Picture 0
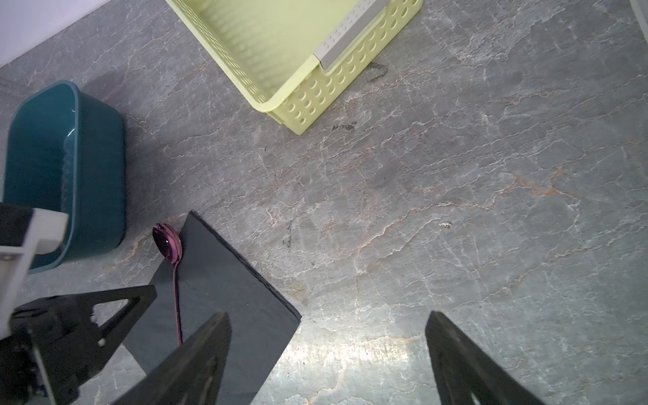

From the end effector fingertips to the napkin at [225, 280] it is 22.9cm.
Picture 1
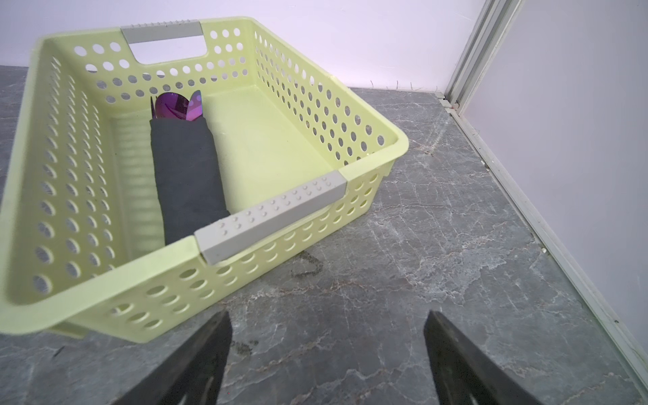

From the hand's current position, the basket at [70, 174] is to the left.
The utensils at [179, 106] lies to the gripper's left.
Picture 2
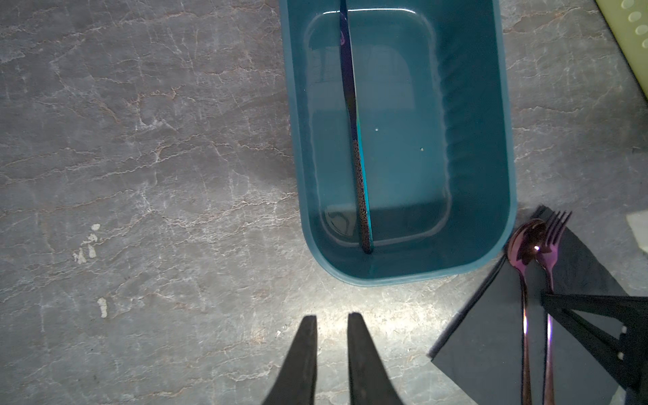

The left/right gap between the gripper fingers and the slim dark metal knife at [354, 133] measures 2.8cm right.
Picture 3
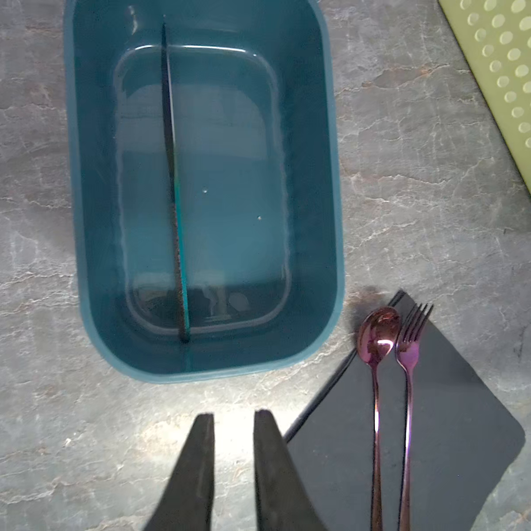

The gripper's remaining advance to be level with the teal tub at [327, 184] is 13.9cm.
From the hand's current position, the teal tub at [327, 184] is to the right.
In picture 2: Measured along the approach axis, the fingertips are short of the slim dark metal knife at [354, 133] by 16.2cm.
